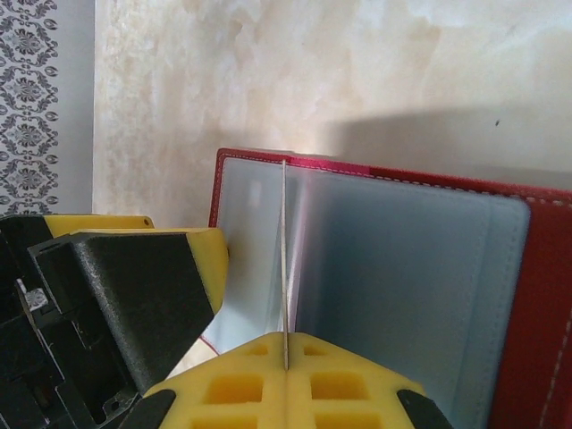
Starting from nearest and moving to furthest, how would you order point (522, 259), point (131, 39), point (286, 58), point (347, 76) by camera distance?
point (522, 259) → point (347, 76) → point (286, 58) → point (131, 39)

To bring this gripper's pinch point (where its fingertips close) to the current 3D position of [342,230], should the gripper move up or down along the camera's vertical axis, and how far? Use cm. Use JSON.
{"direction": "up", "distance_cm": 3.2}

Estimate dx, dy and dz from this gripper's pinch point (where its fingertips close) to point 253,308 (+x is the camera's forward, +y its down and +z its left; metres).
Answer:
(0.062, 0.005, 0.015)

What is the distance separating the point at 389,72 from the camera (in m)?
0.10

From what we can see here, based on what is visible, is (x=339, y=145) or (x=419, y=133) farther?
(x=339, y=145)

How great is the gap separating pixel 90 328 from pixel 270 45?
0.13 meters

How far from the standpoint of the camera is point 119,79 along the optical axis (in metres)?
0.35

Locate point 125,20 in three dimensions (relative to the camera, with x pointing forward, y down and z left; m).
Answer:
(0.329, -0.187, 0.152)

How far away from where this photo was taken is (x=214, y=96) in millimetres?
192

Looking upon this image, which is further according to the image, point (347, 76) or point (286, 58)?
point (286, 58)

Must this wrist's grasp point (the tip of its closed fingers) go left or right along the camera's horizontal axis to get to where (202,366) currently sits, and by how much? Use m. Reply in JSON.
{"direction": "left", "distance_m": 0.018}

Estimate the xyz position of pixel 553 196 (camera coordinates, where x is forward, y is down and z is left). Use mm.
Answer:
(71, -5, -55)

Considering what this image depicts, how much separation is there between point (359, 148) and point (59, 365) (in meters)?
0.12

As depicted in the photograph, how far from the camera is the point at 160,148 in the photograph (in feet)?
0.86

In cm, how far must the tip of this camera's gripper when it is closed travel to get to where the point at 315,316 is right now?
3.2

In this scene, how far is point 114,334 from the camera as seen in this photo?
115mm

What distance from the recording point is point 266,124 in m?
0.15

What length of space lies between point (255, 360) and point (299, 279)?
0.06 metres

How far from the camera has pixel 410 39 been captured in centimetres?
9.9

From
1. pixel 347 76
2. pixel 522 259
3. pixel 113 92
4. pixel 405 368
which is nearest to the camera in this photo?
pixel 522 259

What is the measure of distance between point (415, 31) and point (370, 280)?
72 millimetres

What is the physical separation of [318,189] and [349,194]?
0.56 inches

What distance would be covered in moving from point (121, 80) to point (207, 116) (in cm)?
20.5

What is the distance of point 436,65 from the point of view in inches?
3.68

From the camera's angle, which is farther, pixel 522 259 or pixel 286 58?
pixel 286 58

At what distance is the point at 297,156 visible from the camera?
0.456 ft

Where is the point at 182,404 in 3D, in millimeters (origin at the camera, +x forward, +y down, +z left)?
(60, 32, 18)
